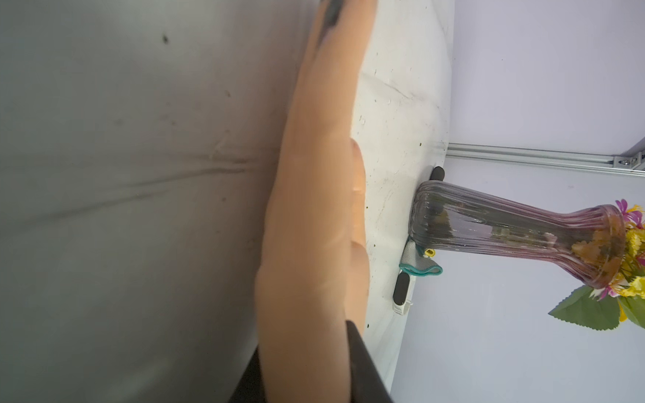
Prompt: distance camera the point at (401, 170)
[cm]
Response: 28.4 centimetres

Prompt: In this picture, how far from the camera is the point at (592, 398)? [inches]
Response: 21.0 inches

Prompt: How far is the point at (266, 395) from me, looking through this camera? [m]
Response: 0.064 metres

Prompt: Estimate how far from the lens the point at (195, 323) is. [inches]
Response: 3.1 inches

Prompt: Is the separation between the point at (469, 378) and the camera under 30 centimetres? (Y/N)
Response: N

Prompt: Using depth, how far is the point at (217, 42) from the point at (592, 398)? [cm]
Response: 84.8 centimetres

